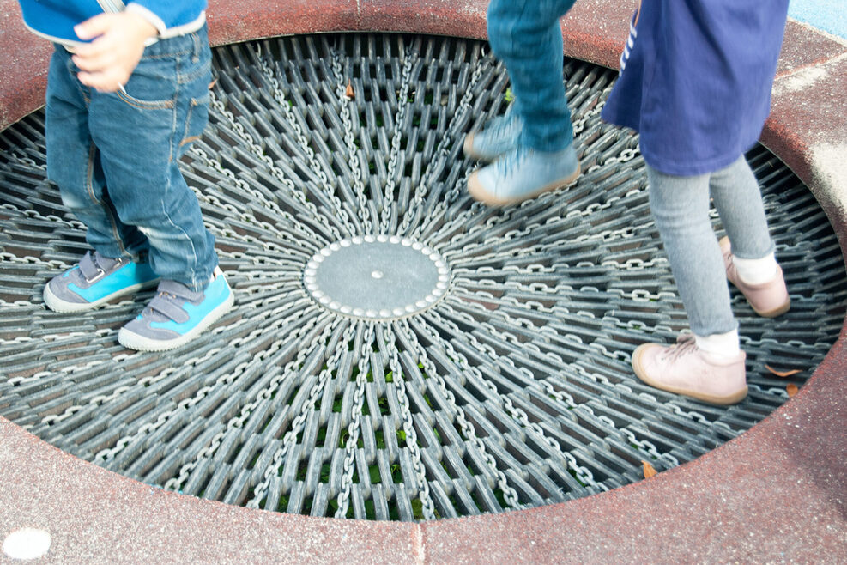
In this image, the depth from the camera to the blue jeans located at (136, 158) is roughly 1.73 m.
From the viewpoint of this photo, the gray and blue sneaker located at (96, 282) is 1.98 m away.
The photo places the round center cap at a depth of 2.13 m.
